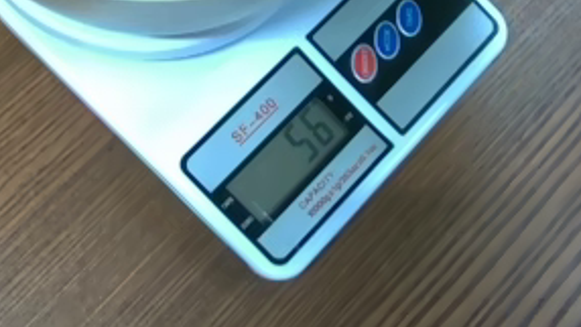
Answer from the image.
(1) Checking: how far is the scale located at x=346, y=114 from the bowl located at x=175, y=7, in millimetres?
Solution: 105 mm.
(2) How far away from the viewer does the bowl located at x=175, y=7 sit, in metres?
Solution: 0.178 m.
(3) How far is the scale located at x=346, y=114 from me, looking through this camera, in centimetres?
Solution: 26.5 cm.
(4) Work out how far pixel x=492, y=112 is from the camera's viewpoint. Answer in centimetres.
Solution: 29.9 cm.
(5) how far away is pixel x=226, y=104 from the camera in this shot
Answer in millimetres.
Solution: 252 mm.
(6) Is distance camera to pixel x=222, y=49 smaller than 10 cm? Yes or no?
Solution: No.
